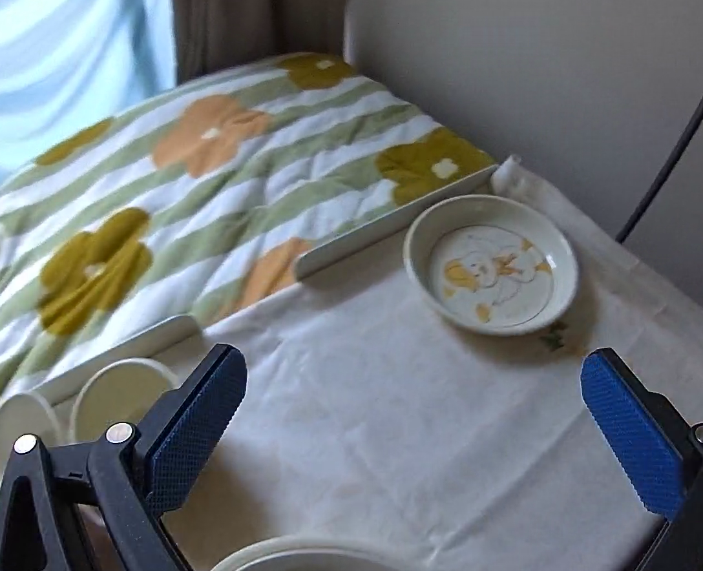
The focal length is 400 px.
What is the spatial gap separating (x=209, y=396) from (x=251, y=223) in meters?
0.62

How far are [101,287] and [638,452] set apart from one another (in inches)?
28.16

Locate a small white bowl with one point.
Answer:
(22,425)

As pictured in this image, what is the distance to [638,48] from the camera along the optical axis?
0.46 m

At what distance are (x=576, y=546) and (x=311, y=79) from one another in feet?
3.57

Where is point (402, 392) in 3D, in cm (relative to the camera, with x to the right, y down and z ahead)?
(4.0, 8.8, 31.6)

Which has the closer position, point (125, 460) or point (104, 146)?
point (125, 460)

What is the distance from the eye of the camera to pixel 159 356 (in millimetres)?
329

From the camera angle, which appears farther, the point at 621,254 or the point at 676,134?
the point at 676,134

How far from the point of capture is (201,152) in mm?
790

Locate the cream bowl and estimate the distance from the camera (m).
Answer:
(115, 400), 0.270 m

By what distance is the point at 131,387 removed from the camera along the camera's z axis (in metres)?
0.27

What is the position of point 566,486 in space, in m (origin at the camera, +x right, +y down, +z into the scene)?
(0.160, 0.166, 0.254)

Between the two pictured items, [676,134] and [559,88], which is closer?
[676,134]

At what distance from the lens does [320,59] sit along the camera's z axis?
104.3 centimetres

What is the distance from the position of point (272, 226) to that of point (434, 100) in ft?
1.99

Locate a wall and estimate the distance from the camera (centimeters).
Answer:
[610, 35], 48.5 centimeters

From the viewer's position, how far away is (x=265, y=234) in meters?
0.67

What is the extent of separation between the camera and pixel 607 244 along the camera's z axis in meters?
0.33

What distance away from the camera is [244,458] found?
11.25 inches
